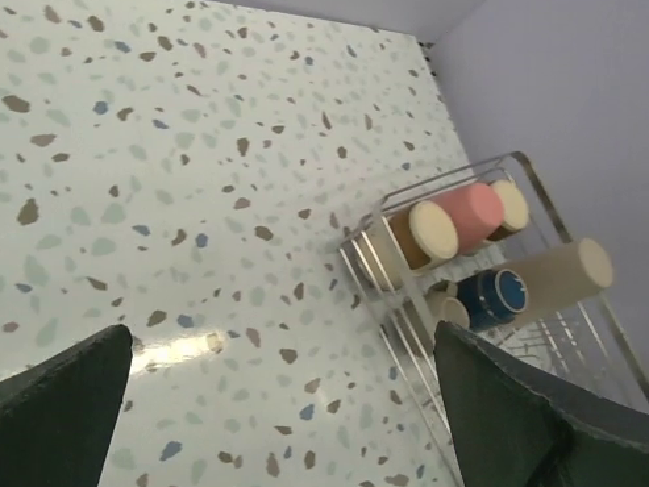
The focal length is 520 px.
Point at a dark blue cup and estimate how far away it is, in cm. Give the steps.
Pixel: (493, 295)
Opposite edges: (466, 309), (525, 284)
Apparent size = √((525 - 466)² + (309 - 284)²) = 64 px
True size ≈ 7.1 cm
Depth = focal length · true size / apparent size = 520 · 7.1 / 64 = 57.7 cm
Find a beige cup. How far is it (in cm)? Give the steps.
Pixel: (571, 273)
Opposite edges: (548, 250), (566, 307)
Apparent size = √((566 - 548)² + (307 - 250)²) = 60 px
True size ≈ 6.9 cm
Depth = focal length · true size / apparent size = 520 · 6.9 / 60 = 59.8 cm
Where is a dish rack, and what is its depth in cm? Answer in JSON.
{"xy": [581, 342], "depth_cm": 74.1}
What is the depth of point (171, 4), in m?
0.576
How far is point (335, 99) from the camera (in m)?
0.674
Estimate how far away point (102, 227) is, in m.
0.444
